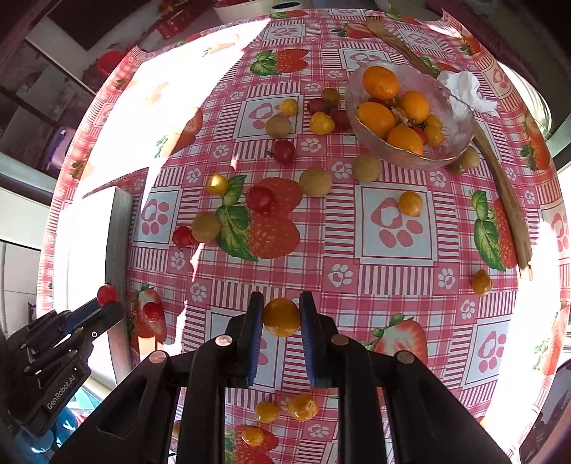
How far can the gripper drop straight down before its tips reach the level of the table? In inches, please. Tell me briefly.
The tips are 1.9 inches up.

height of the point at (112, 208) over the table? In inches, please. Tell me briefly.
Its height is 1.4 inches.

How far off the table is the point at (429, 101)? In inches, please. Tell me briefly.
Its height is 1.0 inches.

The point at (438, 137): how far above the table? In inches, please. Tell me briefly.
Its height is 0.7 inches.

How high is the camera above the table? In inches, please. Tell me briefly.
It's 7.0 inches up.

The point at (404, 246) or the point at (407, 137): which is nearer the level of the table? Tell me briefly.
The point at (404, 246) is lower.

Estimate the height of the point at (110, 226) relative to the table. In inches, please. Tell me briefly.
It's 1.4 inches up.

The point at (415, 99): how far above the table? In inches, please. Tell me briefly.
Its height is 1.3 inches.

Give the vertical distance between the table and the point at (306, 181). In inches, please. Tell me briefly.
Its height is 0.7 inches.

